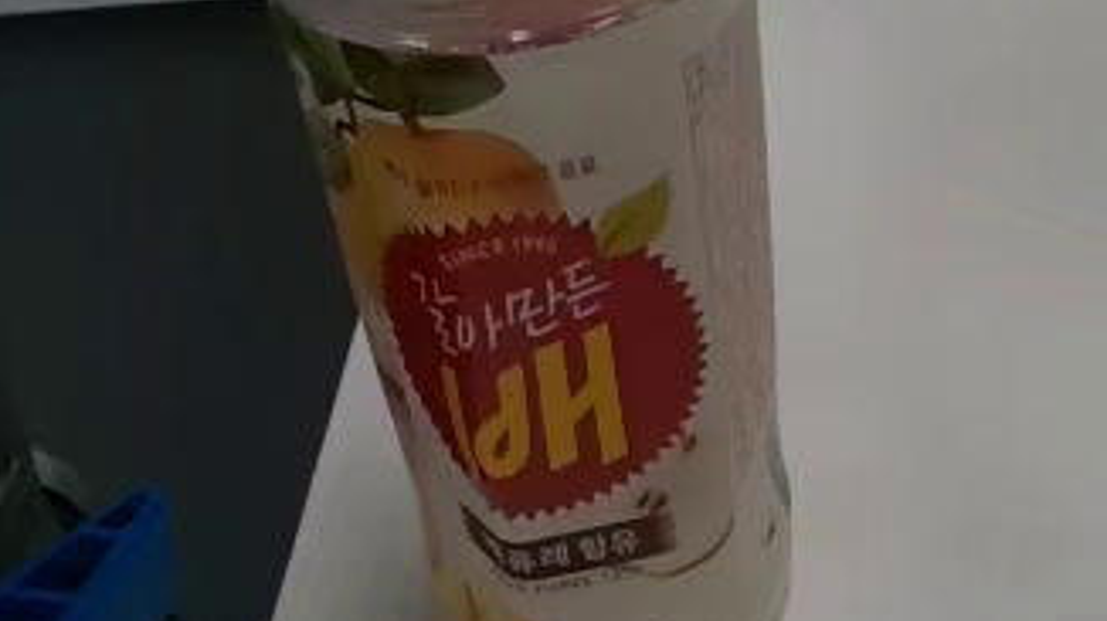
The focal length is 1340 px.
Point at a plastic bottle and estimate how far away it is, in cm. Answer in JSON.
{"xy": [528, 62], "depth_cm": 15.3}
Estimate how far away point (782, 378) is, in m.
0.295
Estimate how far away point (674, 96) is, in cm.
16.5
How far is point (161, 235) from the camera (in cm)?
158.0
